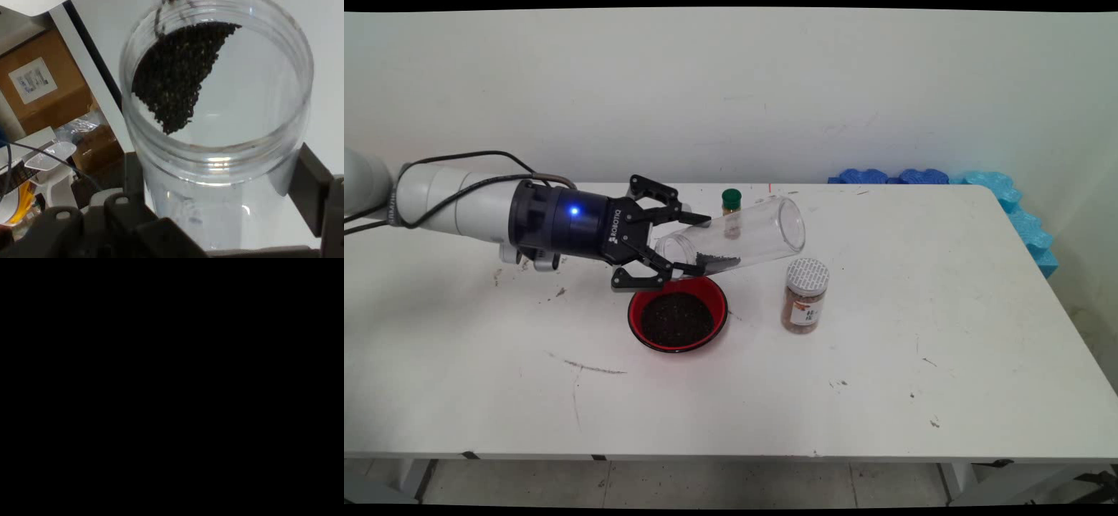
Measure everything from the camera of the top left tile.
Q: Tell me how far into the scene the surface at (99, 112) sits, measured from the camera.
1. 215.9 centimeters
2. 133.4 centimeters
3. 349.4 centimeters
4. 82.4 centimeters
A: 2
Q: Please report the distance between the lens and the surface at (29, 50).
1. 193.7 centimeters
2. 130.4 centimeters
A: 2
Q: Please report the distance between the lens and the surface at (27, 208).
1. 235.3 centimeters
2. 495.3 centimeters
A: 1
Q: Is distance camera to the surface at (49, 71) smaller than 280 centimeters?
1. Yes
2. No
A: 1
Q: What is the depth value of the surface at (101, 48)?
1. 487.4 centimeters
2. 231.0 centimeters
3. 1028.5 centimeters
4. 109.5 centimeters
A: 4
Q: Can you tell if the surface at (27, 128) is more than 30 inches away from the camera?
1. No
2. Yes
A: 2
